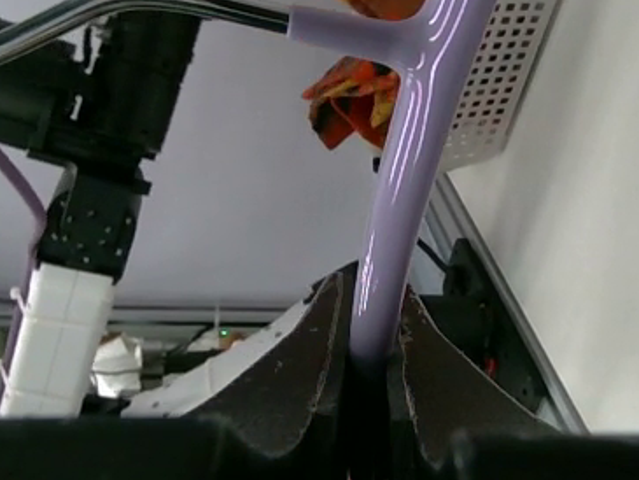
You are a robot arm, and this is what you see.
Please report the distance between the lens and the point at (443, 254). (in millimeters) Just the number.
715

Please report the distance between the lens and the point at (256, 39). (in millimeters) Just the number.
746

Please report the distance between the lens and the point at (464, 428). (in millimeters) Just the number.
71

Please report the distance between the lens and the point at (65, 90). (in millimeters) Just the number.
425

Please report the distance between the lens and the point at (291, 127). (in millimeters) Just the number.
816

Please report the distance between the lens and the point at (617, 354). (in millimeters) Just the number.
416

